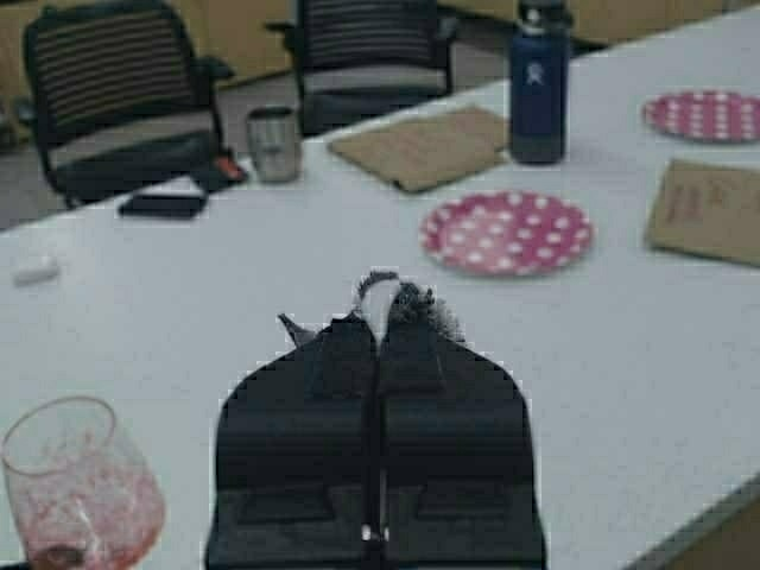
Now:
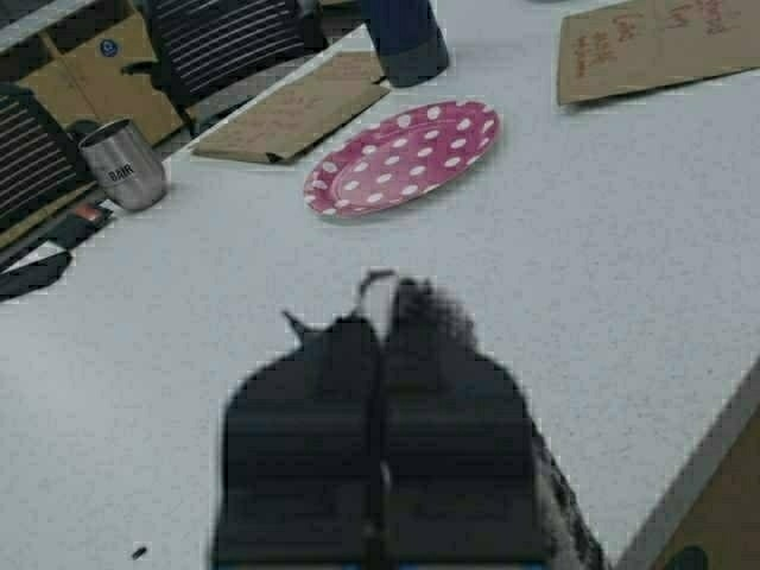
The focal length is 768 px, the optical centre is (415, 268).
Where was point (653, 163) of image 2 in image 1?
[700, 323]
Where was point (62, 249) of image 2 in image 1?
[199, 193]
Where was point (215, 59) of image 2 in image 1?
[346, 44]
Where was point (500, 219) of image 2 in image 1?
[570, 320]
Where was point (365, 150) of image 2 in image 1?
[476, 211]
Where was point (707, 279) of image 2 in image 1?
[709, 432]
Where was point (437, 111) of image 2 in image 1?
[544, 202]
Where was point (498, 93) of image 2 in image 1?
[597, 205]
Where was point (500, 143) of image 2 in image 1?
[587, 253]
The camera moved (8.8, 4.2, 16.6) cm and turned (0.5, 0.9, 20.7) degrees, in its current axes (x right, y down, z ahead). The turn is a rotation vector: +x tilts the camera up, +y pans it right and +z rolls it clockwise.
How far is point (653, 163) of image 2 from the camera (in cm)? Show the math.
Same point in image 1: (700, 323)
Lens distortion: small
Without the rotation = (700, 323) rotated by (-0.5, -0.9, -20.7) degrees = (689, 228)
Parallax in y = 228 − 163 = 65 px
Pixels from centre = 228 − 268 = -40 px
Depth = (focal length × move down − pixels from centre × move ahead) ÷ parallax = (768 × 4.2 − (-40) × 16.6) ÷ 65 = (3225.6 − (-664)) ÷ 65 = 3889.6 ÷ 65 = 59.8 cm
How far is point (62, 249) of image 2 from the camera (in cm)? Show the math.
Same point in image 1: (199, 193)
Lens distortion: small
Without the rotation = (199, 193) rotated by (-0.5, -0.9, -20.7) degrees = (175, 283)
Parallax in x = 175 − 62 = 113 px
Pixels from centre = 175 − 415 = -240 px
Depth = (focal length × move right − pixels from centre × move ahead) ÷ parallax = (768 × 8.8 − (-240) × 16.6) ÷ 113 = (6758.4 − (-3984)) ÷ 113 = 10742.4 ÷ 113 = 95.1 cm
